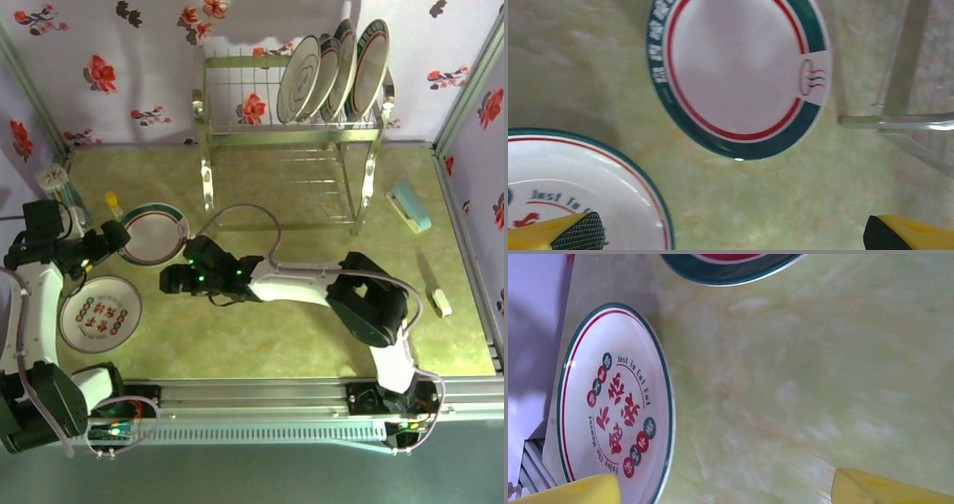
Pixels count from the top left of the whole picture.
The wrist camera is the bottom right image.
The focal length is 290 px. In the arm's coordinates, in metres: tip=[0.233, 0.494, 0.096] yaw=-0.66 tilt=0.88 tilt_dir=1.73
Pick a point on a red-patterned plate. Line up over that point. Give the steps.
Red-patterned plate: pixel (616, 417)
Going straight down, the gripper lands at: (823, 454)
Gap right in the image ~ -0.198 m
Gap up in the image ~ 0.019 m
Image right, in the arm's axes = (cos(yaw), sin(yaw)) = (cos(-0.66), sin(-0.66)) = (0.790, -0.613)
Image up, in the arm's axes = (-sin(yaw), cos(yaw)) = (0.613, 0.790)
Move = gap right * image right + gap up * image up = -0.198 * (0.790, -0.613) + 0.019 * (0.613, 0.790) = (-0.145, 0.136) m
Target = tip + move = (0.233, 0.494) + (-0.145, 0.136) = (0.088, 0.630) m
Distance to move = sqrt((-0.145)**2 + 0.136**2) = 0.199 m
Already lined up (within 0.02 m)? 0.199 >= 0.02, so no
